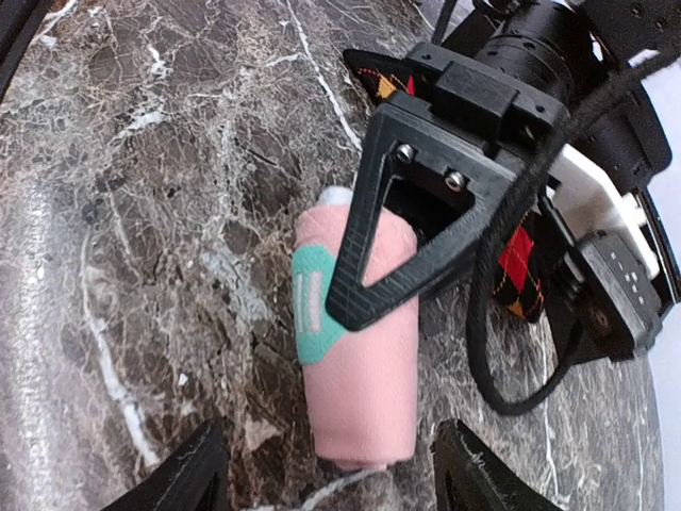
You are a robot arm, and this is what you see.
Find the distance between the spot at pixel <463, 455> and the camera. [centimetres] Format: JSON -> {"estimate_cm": 7.3}
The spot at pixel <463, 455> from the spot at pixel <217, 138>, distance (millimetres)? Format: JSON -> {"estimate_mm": 172}
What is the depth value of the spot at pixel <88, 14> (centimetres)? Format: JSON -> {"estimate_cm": 16.1}
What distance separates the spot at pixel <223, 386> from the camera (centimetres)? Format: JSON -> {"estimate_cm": 13.2}
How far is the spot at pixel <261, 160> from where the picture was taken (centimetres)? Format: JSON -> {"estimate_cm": 18.3}
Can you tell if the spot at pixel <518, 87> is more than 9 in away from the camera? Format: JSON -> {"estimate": false}
